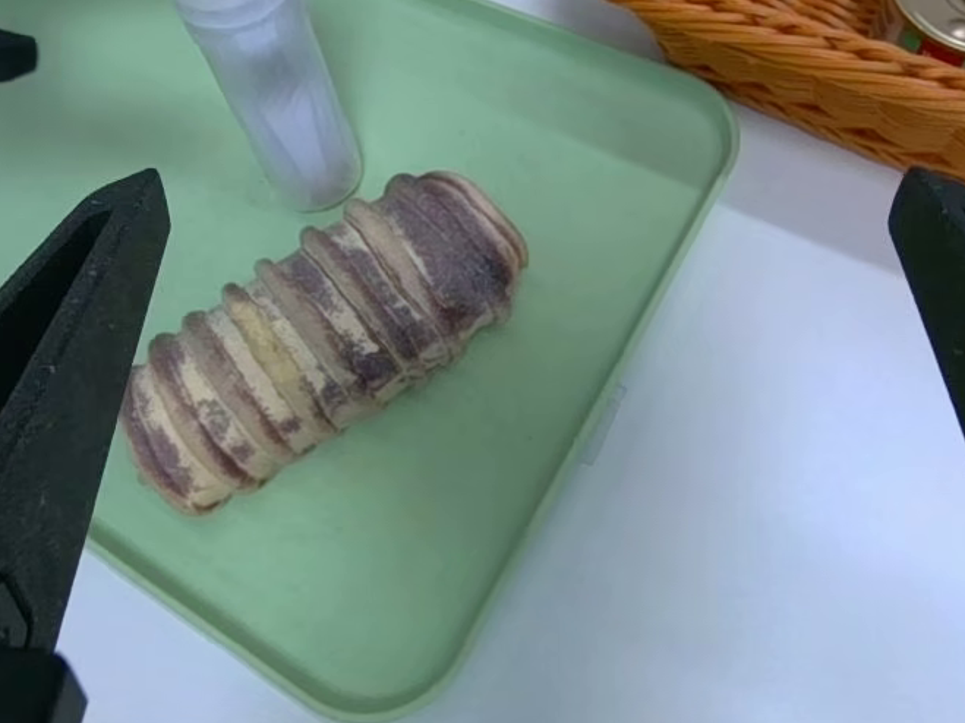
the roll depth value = 313 millimeters
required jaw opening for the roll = 63 millimeters
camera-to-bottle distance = 289 millimeters
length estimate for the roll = 150 millimeters
